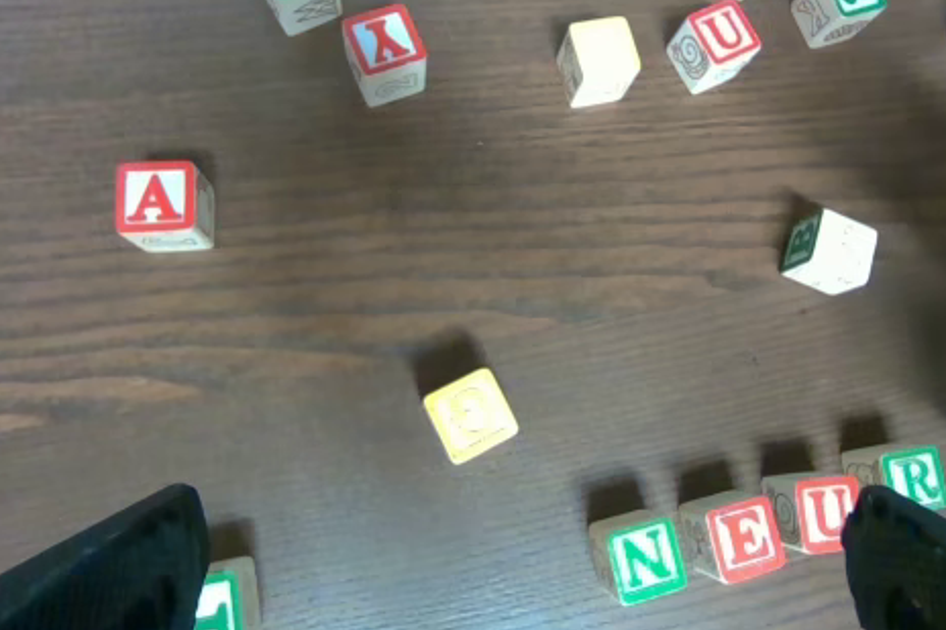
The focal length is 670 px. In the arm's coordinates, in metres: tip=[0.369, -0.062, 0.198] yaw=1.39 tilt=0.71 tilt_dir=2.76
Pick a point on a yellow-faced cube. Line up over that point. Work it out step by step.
Yellow-faced cube: pixel (471, 418)
Where the gripper would land: (433, 474)
Offset right in the image ≈ 0.013 m
Offset up in the image ≈ 0.023 m
Image right, in the arm's axes = (cos(yaw), sin(yaw)) = (cos(1.39), sin(1.39)) = (0.180, 0.984)
Image up, in the arm's axes = (-sin(yaw), cos(yaw)) = (-0.984, 0.180)
Move = offset right × image right + offset up × image up = 0.013 × (0.180, 0.984) + 0.023 × (-0.984, 0.180) = (-0.020, 0.017) m
New position = tip + move = (0.369, -0.062) + (-0.020, 0.017) = (0.349, -0.045) m
Length of the move = √((-0.020)² + 0.017²) = 0.026 m
Lined up before moving (within 0.02 m)? 0.026 ≥ 0.02, so no
